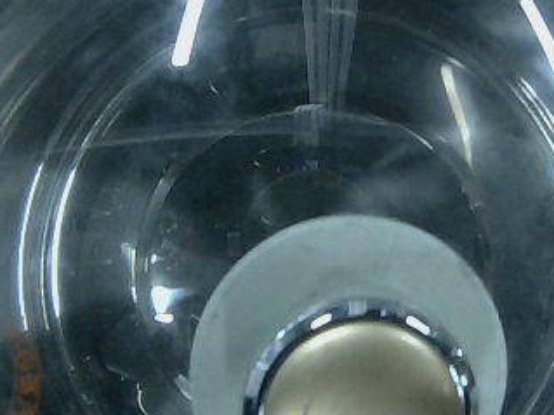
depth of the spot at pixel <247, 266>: 16.9 cm
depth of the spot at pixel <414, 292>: 16.0 cm
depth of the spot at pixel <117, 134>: 26.2 cm
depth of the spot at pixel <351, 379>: 14.5 cm
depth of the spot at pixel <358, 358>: 14.5 cm
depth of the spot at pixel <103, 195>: 27.1 cm
